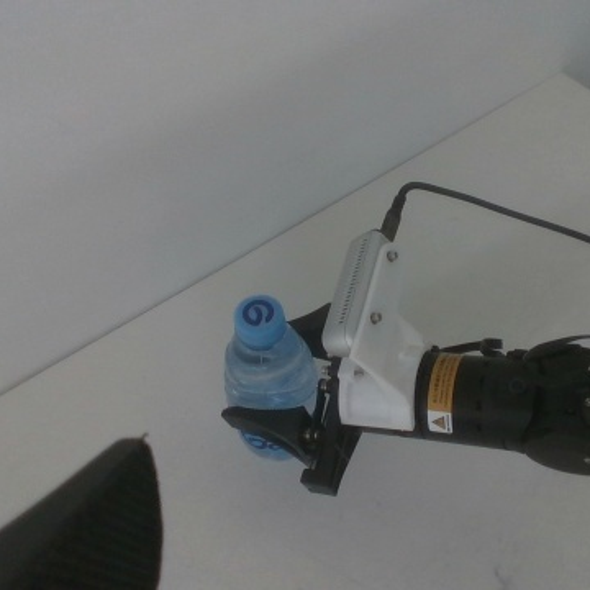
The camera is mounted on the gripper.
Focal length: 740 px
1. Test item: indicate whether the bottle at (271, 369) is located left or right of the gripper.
left
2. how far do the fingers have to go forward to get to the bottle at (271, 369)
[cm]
33.6
